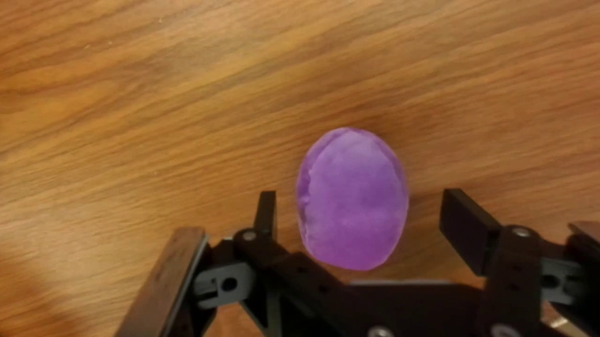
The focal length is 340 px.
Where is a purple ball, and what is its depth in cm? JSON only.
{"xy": [350, 184], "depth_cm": 15.4}
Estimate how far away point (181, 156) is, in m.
0.215
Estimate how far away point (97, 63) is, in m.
0.204
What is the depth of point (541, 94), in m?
0.181
